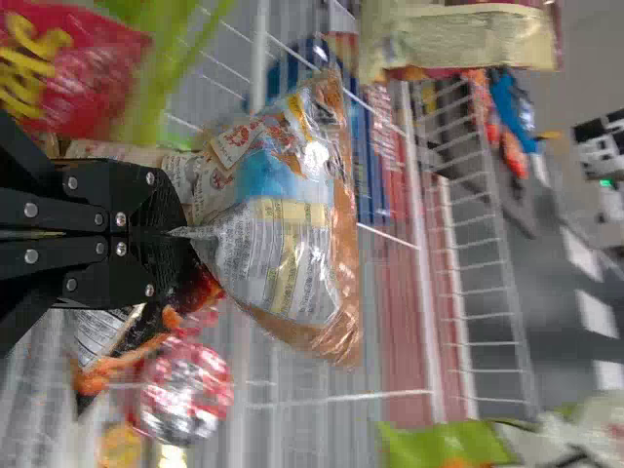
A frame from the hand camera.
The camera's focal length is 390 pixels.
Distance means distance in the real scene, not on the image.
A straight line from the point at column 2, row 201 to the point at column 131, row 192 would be 5 centimetres long.
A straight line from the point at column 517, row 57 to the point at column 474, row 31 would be 6 centimetres long.
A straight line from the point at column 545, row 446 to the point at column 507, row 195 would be 125 centimetres long.
